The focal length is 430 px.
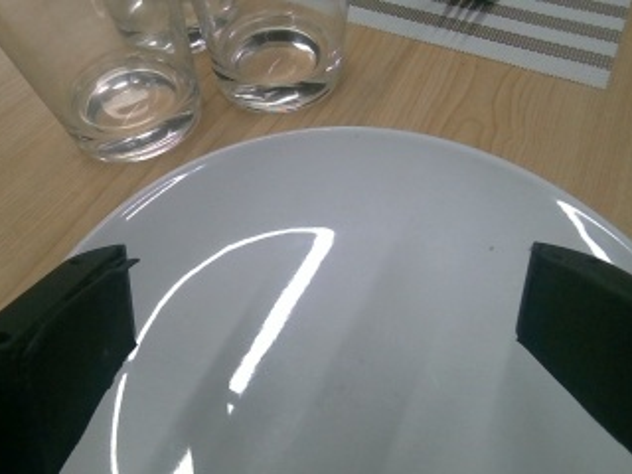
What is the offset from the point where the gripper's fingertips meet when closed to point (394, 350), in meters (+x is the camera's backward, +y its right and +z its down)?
(-0.024, 0.024, 0.028)

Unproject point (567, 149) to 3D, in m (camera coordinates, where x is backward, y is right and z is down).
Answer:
(-0.192, 0.107, -0.038)

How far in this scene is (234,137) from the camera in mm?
196

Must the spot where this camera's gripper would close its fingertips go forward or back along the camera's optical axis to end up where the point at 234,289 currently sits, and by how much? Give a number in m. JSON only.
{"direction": "forward", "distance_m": 0.032}

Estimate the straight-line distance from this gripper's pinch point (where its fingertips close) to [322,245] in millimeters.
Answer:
41

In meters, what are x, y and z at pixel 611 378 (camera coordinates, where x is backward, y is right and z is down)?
(-0.077, 0.050, 0.024)

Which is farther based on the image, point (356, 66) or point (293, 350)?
point (356, 66)

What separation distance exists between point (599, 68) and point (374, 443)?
0.681ft

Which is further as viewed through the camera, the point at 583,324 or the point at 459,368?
the point at 459,368

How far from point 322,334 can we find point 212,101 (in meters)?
0.131

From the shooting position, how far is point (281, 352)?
0.137 m

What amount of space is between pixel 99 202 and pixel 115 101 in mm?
44

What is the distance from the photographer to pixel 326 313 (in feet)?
0.471

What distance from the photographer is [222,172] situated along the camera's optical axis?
157 mm

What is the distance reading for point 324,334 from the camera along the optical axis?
0.140m

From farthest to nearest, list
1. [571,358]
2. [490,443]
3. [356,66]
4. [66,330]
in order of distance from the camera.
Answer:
[356,66] → [490,443] → [571,358] → [66,330]

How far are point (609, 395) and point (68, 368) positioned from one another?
9.1cm

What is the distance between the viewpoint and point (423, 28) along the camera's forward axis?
23.6 cm

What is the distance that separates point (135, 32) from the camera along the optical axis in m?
0.143

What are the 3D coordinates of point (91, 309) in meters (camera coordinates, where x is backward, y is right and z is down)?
(-0.071, -0.039, 0.012)

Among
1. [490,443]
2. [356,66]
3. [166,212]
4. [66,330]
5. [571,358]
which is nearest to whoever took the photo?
[66,330]

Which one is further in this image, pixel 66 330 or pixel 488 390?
pixel 488 390

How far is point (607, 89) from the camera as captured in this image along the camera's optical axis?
21.1cm

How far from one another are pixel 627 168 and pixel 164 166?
19.5 cm

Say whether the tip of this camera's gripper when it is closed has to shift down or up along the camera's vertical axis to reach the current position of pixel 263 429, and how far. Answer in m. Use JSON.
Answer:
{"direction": "down", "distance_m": 0.049}

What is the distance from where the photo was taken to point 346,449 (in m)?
0.124

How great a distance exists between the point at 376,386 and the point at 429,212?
0.064 metres
